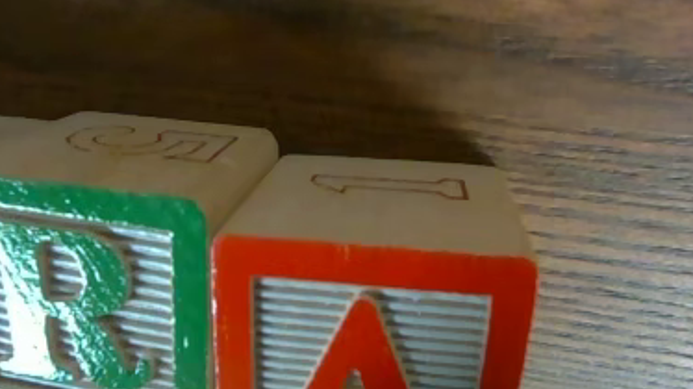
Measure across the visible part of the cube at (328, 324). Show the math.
Real size ≈ 2.9 cm
Endpoints: (216, 313), (525, 344)
Size in the image = √((525 − 216)² + (344 − 313)²) = 311 px
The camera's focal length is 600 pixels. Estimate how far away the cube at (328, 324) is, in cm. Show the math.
Depth = focal length × real size ÷ size in the image = 600 × 2.9 ÷ 311 = 5.6 cm
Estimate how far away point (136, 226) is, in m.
0.058
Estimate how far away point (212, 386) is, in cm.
6.4
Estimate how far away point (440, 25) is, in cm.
7.4
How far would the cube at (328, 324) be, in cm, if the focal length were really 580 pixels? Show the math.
Depth = focal length × real size ÷ size in the image = 580 × 2.9 ÷ 311 = 5.4 cm
